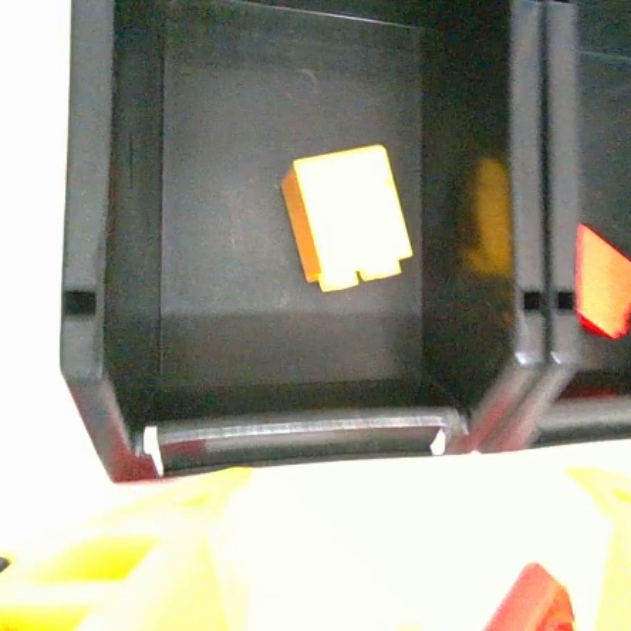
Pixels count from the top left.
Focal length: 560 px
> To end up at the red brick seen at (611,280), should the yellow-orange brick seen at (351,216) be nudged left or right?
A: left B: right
B
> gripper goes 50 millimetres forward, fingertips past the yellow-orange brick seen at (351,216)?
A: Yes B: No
B
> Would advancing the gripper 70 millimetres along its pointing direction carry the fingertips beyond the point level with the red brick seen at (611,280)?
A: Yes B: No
B
